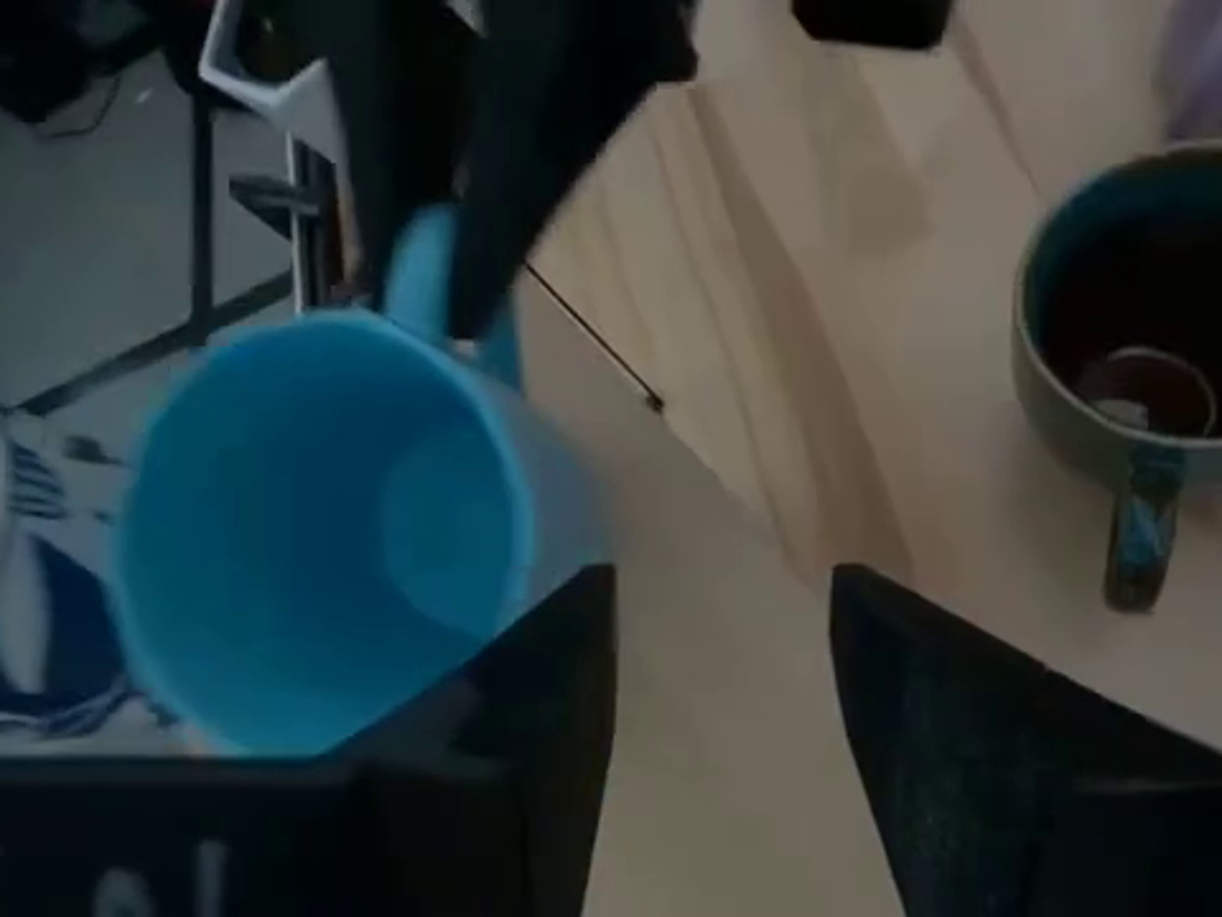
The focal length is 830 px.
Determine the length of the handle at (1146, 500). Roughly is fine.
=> 48 millimetres
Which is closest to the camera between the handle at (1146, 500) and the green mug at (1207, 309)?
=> the handle
